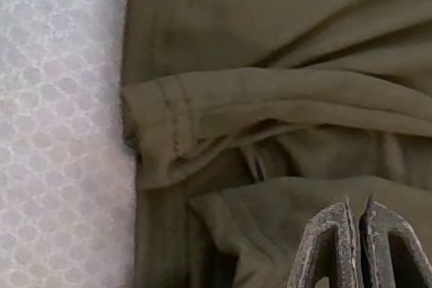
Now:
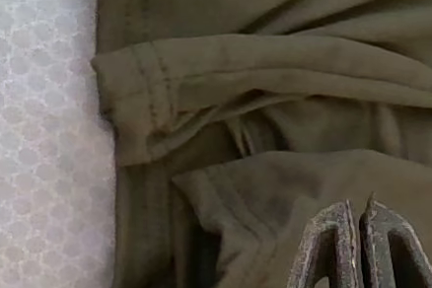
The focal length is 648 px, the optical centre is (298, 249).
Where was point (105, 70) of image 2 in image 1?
[132, 101]
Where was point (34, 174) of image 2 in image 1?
[59, 194]
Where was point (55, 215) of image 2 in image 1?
[78, 234]
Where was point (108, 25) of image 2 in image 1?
[132, 56]
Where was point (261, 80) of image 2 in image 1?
[275, 110]
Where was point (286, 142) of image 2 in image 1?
[297, 168]
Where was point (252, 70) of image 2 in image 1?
[267, 101]
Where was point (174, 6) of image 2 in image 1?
[195, 39]
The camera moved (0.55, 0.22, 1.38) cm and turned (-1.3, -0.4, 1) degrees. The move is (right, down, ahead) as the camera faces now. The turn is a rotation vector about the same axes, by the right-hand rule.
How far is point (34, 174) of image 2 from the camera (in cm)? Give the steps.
Match in image 1: (59, 194)
Lens distortion: small
Without the rotation = (59, 194) rotated by (1.3, 0.4, -1) degrees = (63, 183)
Parallax in x = 63 − 34 = 29 px
Pixels from centre = 63 − 298 = -235 px
Depth = (focal length × move right − pixels from centre × move ahead) / parallax = (648 × 0.55 − (-235) × 1.38) / 29 = (356.4 − (-324.3)) / 29 = 680.7 / 29 = 23.5 cm
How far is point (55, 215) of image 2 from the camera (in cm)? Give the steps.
Match in image 1: (78, 234)
Lens distortion: small
Without the rotation = (78, 234) rotated by (1.3, 0.4, -1) degrees = (83, 223)
Parallax in x = 83 − 55 = 28 px
Pixels from centre = 83 − 298 = -215 px
Depth = (focal length × move right − pixels from centre × move ahead) / parallax = (648 × 0.55 − (-215) × 1.38) / 28 = (356.4 − (-296.7)) / 28 = 653.1 / 28 = 23.3 cm
